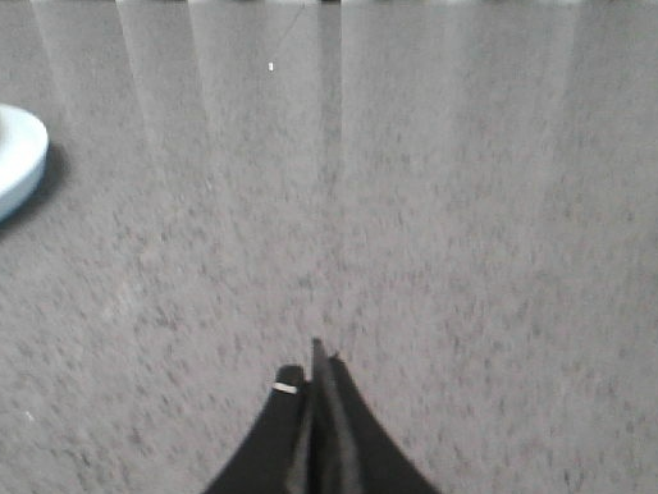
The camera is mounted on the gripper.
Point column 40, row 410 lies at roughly 0.23 m from the camera.
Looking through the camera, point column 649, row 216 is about 0.32 m away.
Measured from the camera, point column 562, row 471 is 0.20 m away.
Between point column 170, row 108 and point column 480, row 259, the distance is 0.27 m.
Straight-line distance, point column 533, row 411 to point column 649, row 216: 0.15 m.
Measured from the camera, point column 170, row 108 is 0.45 m away.
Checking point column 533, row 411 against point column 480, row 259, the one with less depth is point column 533, row 411.
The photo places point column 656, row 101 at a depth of 0.44 m.
